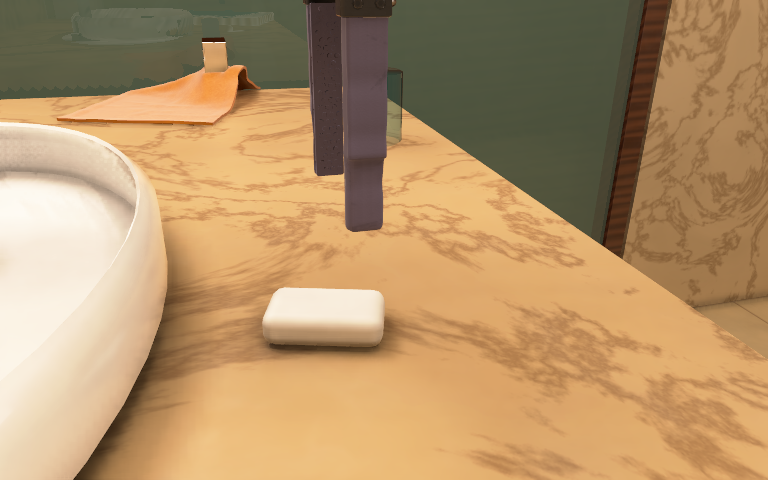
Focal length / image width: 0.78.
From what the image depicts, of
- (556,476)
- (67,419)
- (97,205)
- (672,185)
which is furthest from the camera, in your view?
(672,185)

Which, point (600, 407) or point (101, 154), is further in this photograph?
point (101, 154)

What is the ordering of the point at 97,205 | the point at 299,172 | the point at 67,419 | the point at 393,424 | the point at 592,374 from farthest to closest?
the point at 299,172
the point at 97,205
the point at 592,374
the point at 393,424
the point at 67,419

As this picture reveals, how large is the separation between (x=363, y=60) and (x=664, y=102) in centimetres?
171.9

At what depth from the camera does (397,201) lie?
24.05 inches

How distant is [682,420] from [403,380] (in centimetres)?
14.9

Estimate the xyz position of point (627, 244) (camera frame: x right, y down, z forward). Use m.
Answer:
(0.773, 0.014, 1.908)

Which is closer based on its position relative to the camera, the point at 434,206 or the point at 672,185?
the point at 434,206

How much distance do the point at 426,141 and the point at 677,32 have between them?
119.8 cm

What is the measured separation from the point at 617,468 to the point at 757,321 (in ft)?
6.849

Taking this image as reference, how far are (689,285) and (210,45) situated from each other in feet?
5.767

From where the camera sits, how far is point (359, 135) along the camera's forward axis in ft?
0.882

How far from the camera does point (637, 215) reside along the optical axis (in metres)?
1.872

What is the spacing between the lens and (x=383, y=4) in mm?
247

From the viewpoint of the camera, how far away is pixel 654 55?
156.7 cm

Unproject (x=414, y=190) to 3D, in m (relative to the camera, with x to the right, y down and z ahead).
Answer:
(0.033, -0.053, 0.642)

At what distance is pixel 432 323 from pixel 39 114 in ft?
2.766

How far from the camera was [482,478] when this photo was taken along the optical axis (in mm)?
278

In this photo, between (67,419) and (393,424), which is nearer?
(67,419)

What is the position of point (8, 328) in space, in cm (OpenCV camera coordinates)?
(-22.4, 5.3, 35.8)

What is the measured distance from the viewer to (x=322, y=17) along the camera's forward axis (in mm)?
335

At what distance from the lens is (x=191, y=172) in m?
0.691

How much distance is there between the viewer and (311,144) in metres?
0.807
